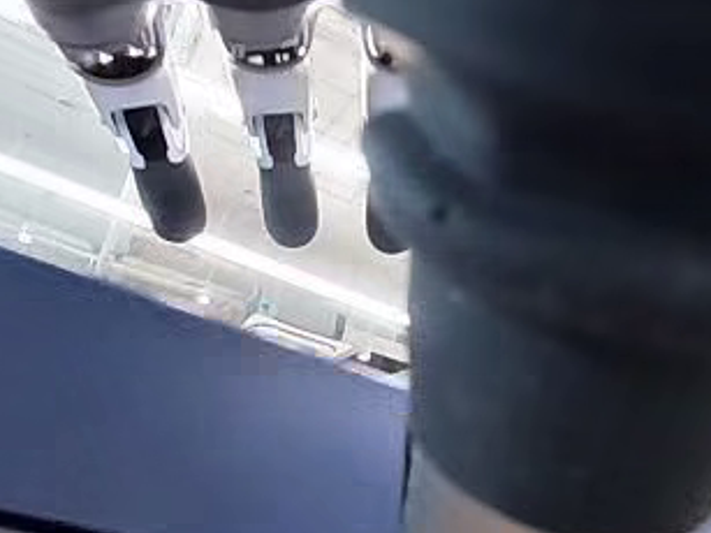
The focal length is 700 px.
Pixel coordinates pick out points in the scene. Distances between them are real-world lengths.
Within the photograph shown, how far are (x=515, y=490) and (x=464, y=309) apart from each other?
1.6cm

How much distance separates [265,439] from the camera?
9.8 centimetres

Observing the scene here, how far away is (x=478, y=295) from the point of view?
5.1 cm

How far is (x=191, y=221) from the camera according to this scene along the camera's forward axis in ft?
0.699

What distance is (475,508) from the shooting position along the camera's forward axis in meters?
0.058

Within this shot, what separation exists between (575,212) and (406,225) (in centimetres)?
1.3

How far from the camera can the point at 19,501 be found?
3.40 inches

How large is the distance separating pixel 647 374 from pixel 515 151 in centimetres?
1.8

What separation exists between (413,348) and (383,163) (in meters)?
0.016

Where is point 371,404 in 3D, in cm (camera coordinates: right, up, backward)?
(0.3, -2.1, -10.5)

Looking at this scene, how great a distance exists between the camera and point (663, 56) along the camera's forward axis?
0.137 feet

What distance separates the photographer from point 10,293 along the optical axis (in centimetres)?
9.2

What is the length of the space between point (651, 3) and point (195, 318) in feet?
0.239

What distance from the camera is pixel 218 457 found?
0.095 metres

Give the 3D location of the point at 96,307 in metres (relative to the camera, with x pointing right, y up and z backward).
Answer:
(-0.035, -0.006, -0.095)

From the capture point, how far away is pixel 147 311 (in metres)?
0.097

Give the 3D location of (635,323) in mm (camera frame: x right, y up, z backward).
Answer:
(19, -4, -47)
